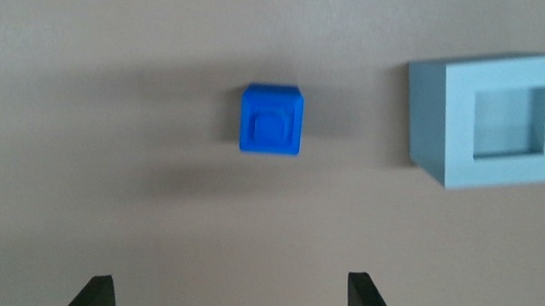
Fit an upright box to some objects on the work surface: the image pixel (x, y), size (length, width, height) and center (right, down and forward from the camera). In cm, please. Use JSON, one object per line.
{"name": "blue cube", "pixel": [271, 116], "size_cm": [4.8, 4.4, 7.4], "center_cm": [0.0, -3.1, 31.9]}

